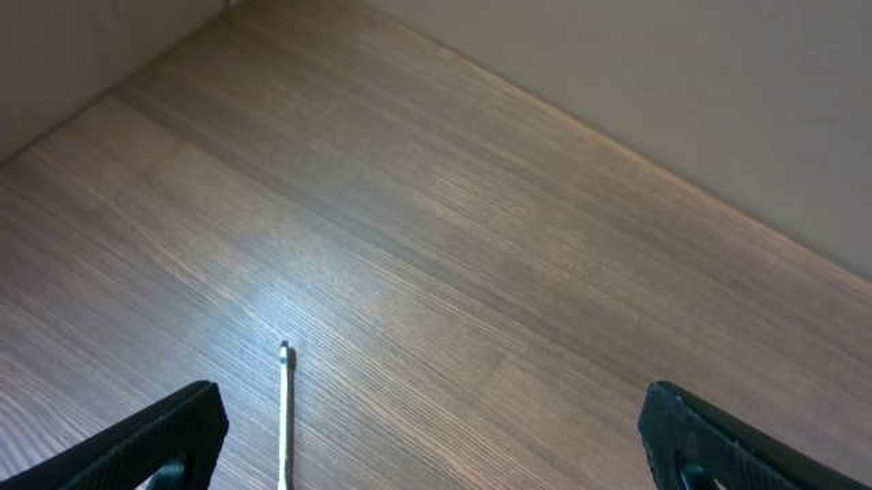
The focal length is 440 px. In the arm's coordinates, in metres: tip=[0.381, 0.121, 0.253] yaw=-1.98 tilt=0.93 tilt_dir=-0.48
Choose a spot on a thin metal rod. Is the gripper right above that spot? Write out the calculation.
Thin metal rod: pixel (286, 353)
Where the gripper would land: (397, 450)
Error right in the image ~ -0.092 m
Error up in the image ~ 0.068 m
Image right, in the arm's axes = (cos(yaw), sin(yaw)) = (cos(-1.98), sin(-1.98)) = (-0.398, -0.917)
Image up, in the arm's axes = (-sin(yaw), cos(yaw)) = (0.917, -0.398)
Move = error right * image right + error up * image up = -0.092 * (-0.398, -0.917) + 0.068 * (0.917, -0.398) = (0.099, 0.057) m
Goal = tip + move = (0.381, 0.121) + (0.099, 0.057) = (0.480, 0.178) m
Length of the move = sqrt(0.099**2 + 0.057**2) = 0.114 m
Lined up (within 0.02 m)? 0.114 >= 0.02, so no
